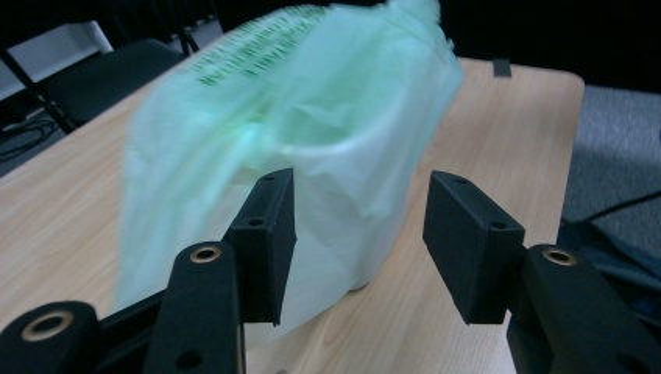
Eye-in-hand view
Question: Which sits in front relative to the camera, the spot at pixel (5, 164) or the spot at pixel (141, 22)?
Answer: Looking at the spot at pixel (5, 164) and the spot at pixel (141, 22), what sits nearer the lens is the spot at pixel (5, 164).

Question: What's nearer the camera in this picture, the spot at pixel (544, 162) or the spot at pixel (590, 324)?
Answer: Checking the spot at pixel (544, 162) against the spot at pixel (590, 324), the one with less depth is the spot at pixel (590, 324).

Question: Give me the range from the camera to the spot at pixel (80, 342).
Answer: Measured from the camera, the spot at pixel (80, 342) is 5.1 centimetres away.

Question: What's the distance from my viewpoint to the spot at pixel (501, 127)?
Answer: The scene depth at the spot at pixel (501, 127) is 37.5 centimetres.

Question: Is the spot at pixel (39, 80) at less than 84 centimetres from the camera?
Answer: no

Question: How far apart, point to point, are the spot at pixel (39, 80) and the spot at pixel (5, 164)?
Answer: The segment joining the spot at pixel (39, 80) and the spot at pixel (5, 164) has a length of 41.5 centimetres.

